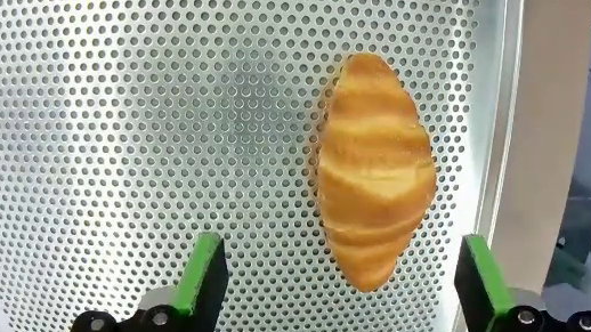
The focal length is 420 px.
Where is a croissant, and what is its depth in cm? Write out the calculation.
Position in the image: (374, 170)
Edge pixels: (316, 172), (435, 172)
Apparent span = 435 - 316 = 119 px
Actual span: about 6.5 cm
Depth = focal length * actual span / apparent span = 420 * 6.5 / 119 = 22.9 cm
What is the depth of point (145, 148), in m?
0.23
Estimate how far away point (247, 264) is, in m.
0.26
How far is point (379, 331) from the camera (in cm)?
29.5
